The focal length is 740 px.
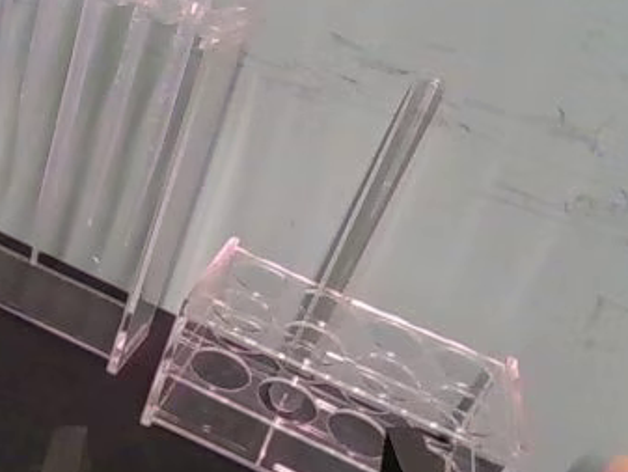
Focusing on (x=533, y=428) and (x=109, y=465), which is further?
(x=533, y=428)

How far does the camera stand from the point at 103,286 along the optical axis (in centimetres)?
42.4

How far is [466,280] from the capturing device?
38.8cm

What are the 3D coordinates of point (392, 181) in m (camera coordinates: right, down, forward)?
(0.038, -0.027, 0.377)

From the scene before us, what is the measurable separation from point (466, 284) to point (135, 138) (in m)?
0.191

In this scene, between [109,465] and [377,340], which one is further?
[377,340]

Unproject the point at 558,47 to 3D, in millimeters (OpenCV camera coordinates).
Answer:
(106, -83, 339)

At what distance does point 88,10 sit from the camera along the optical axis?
1.211ft

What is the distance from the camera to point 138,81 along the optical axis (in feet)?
1.252

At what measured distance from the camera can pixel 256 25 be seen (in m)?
0.362

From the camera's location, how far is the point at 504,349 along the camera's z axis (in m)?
0.398

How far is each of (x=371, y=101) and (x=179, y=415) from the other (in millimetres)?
178

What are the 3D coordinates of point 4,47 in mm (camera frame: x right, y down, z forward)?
(-171, -105, 386)

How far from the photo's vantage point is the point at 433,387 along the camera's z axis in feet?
1.326

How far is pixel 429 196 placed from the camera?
0.376 meters

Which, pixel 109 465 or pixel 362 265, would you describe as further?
pixel 362 265

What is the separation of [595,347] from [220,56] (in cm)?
23.3

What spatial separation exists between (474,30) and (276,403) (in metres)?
0.205

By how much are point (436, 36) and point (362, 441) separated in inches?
7.99

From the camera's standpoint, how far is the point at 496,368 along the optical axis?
39.2 centimetres

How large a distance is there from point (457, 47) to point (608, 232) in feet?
0.367
